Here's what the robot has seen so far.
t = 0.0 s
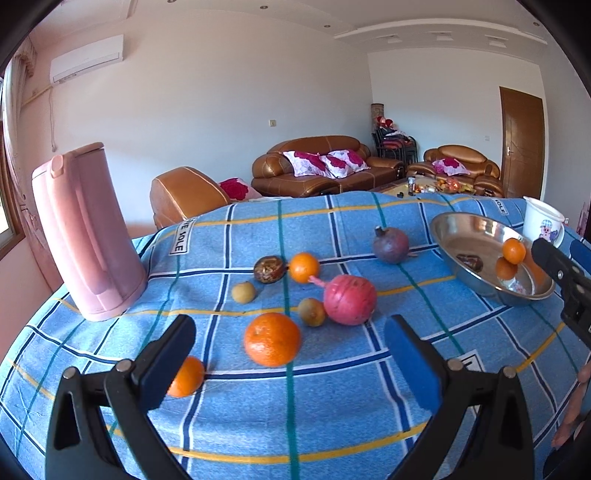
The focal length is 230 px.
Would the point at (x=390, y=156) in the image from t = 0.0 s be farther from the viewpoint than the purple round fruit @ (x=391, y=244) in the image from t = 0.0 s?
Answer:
Yes.
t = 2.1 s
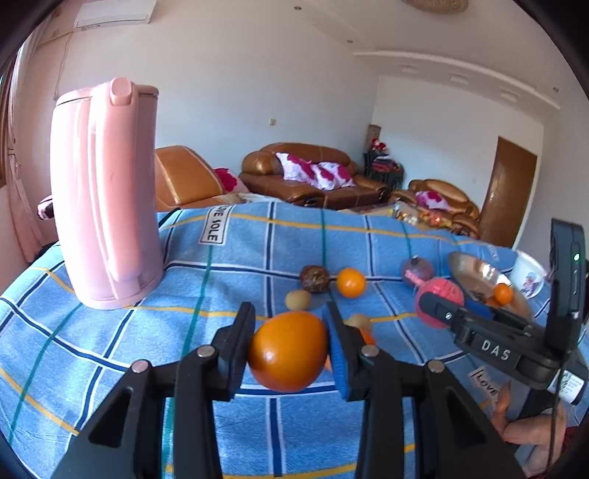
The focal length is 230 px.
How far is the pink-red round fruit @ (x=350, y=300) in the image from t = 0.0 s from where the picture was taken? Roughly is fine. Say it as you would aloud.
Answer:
Nineteen centimetres.
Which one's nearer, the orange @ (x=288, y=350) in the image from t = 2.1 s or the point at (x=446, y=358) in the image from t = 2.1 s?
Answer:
The orange @ (x=288, y=350) in the image from t = 2.1 s.
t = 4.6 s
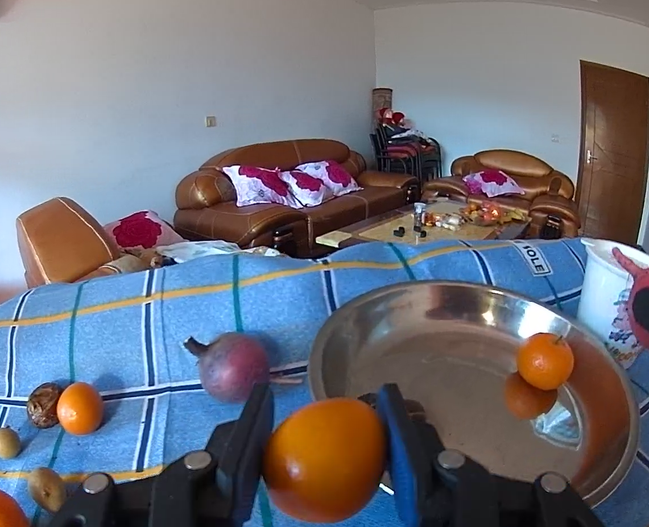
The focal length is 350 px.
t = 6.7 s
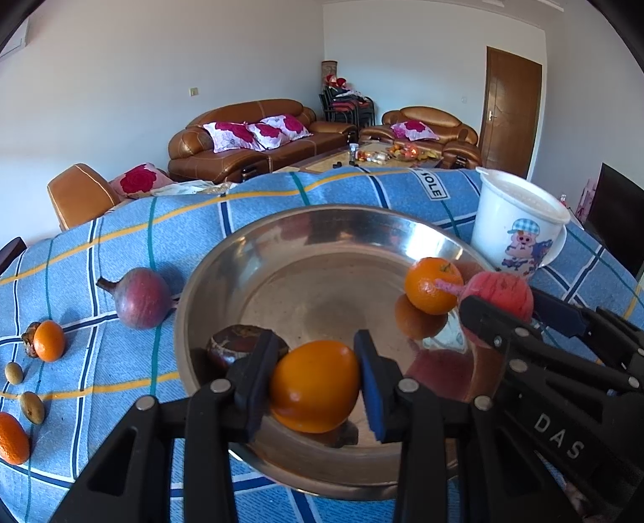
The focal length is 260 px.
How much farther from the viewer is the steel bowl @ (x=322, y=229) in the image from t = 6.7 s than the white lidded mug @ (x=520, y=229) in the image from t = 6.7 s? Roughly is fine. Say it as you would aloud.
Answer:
Seven centimetres.
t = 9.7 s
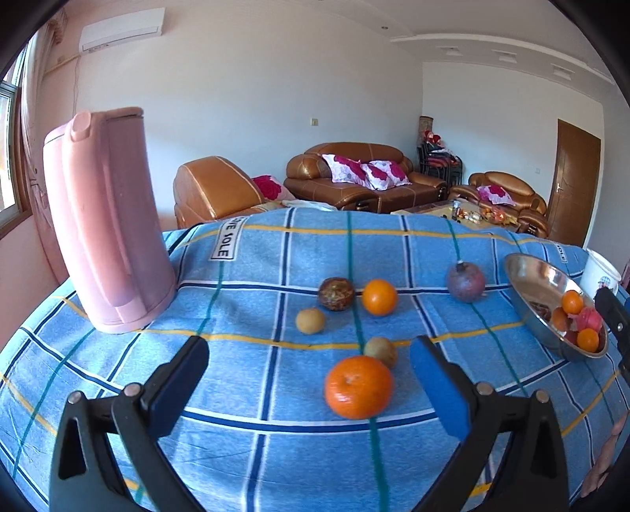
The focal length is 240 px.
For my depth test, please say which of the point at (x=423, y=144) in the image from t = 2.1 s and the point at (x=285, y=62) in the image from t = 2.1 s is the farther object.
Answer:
The point at (x=423, y=144) in the image from t = 2.1 s.
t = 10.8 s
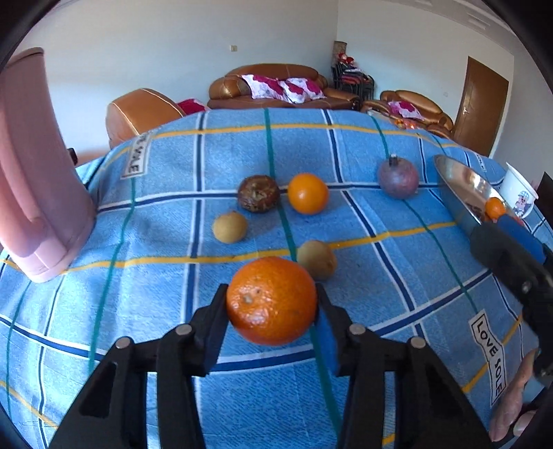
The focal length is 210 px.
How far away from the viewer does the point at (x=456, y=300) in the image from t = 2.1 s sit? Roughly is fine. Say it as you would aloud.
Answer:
Fifteen centimetres.
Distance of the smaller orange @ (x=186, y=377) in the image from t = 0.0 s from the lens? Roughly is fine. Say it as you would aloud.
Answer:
Fourteen centimetres.
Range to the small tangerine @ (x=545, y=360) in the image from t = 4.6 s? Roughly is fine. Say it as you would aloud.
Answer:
Twenty-one centimetres.
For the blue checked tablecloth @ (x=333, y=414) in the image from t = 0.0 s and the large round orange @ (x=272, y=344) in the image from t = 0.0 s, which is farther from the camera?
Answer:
The large round orange.
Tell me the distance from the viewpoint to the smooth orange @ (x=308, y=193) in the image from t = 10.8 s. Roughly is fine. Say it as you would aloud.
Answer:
Eighteen centimetres.
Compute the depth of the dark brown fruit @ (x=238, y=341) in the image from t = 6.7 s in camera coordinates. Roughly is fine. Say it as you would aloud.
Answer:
Thirteen centimetres.
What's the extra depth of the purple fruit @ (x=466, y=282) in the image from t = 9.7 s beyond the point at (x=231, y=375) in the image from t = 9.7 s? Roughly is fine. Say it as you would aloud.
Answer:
Six centimetres.
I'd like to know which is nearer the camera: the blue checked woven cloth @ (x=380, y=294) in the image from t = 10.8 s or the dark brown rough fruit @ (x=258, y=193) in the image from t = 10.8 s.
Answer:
The blue checked woven cloth.
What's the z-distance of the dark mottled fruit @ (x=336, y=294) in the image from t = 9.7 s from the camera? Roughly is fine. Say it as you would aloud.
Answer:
Twenty-five centimetres.
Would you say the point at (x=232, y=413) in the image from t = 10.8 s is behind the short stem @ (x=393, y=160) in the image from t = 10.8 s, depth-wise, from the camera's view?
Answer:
No.
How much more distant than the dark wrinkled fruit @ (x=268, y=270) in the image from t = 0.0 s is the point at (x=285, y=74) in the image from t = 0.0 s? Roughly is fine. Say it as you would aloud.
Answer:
Two hundred twenty-one centimetres.
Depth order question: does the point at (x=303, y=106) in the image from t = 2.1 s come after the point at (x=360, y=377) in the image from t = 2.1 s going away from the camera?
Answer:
Yes.
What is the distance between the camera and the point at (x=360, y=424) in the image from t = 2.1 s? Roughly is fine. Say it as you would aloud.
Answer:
Thirteen centimetres.
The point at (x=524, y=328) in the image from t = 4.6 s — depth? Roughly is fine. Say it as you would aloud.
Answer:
Twenty-seven centimetres.
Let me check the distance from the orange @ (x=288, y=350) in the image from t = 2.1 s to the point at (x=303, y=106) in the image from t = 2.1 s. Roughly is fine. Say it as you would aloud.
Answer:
Three hundred thirty-three centimetres.
